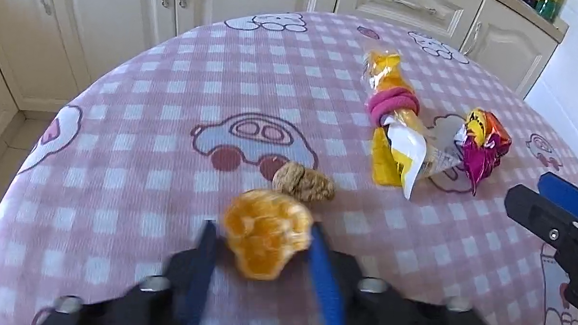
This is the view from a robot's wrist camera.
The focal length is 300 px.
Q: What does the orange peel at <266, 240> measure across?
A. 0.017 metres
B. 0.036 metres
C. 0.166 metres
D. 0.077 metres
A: B.
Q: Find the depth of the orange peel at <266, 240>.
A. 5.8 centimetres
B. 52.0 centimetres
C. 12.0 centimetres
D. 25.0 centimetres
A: C.
